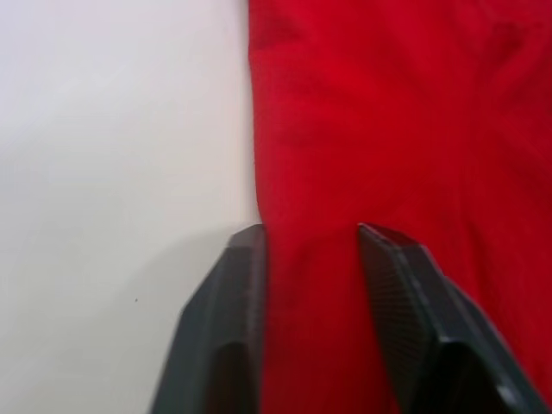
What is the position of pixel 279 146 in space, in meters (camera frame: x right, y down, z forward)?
(0.001, -0.018, 0.102)

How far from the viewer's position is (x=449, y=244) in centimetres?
9.9

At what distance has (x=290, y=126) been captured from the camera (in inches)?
4.08

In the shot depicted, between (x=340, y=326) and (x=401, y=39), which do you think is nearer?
(x=340, y=326)

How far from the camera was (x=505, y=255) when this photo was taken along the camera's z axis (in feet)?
0.320

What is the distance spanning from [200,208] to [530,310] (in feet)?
0.318

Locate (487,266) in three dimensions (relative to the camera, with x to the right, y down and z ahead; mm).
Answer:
(61, 17, 97)

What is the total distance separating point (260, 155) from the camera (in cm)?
10.4

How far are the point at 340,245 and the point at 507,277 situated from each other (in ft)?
0.159

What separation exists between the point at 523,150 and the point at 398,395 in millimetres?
93

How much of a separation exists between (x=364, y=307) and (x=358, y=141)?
0.051 meters

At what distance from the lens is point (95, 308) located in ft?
0.288

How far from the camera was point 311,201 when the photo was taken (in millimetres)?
98

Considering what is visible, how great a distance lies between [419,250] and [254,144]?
0.193 feet

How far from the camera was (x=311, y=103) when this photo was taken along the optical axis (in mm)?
108

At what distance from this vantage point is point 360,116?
0.366ft

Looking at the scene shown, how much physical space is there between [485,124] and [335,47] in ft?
0.193

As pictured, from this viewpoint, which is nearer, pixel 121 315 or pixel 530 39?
pixel 121 315

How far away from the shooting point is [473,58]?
0.127 m

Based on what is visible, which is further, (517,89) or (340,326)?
(517,89)

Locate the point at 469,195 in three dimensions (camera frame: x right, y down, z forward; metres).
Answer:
(0.061, -0.003, 0.106)
